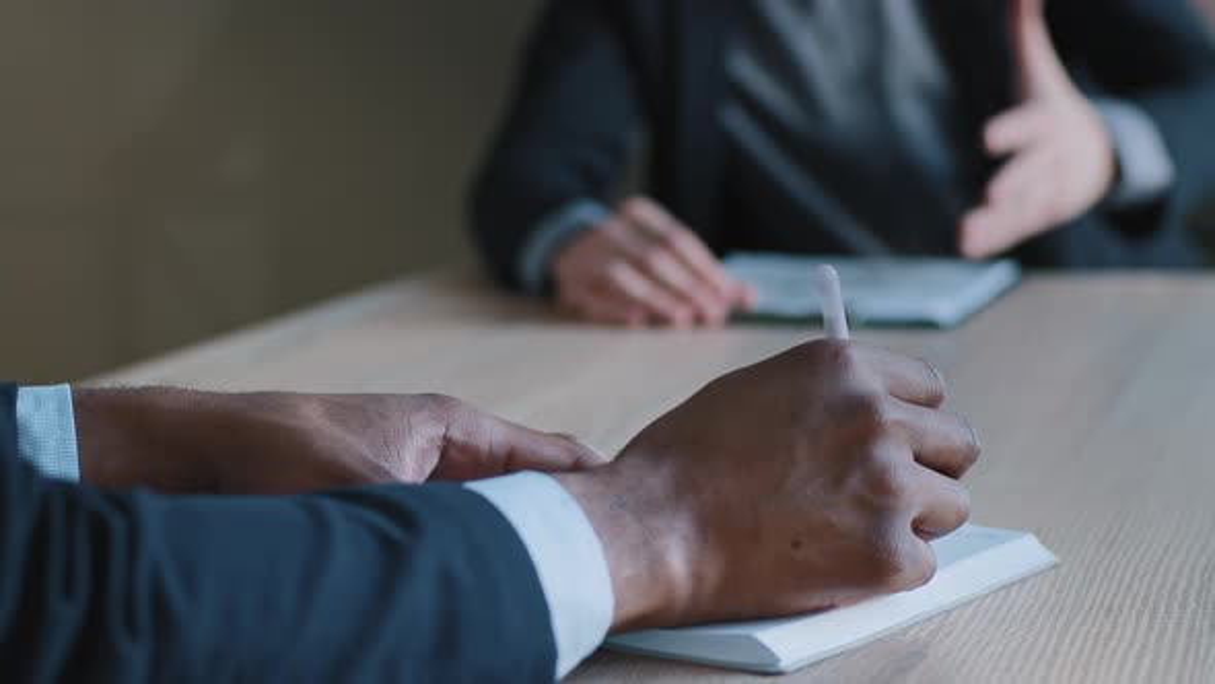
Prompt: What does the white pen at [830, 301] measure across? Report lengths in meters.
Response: 0.010 m

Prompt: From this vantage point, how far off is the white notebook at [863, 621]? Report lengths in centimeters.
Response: 96.1 cm

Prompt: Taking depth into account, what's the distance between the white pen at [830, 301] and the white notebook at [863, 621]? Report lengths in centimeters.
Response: 13.5 cm

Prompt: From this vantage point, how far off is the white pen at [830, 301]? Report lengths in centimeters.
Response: 101.5 cm

